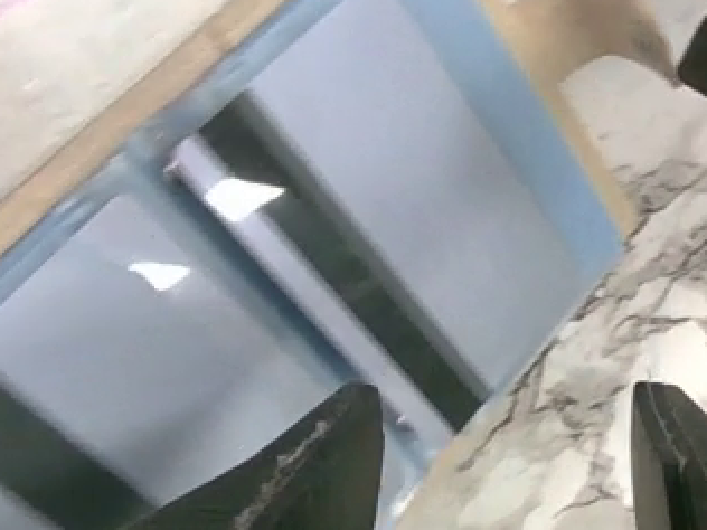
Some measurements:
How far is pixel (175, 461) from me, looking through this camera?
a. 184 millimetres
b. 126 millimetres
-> a
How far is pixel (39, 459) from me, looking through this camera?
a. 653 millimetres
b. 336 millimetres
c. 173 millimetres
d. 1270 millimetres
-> c
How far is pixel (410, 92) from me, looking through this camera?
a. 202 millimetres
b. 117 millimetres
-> a
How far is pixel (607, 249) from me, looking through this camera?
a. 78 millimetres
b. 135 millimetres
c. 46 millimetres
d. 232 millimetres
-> d
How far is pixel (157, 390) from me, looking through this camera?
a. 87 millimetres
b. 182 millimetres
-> b
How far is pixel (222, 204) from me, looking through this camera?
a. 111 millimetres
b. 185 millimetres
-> b
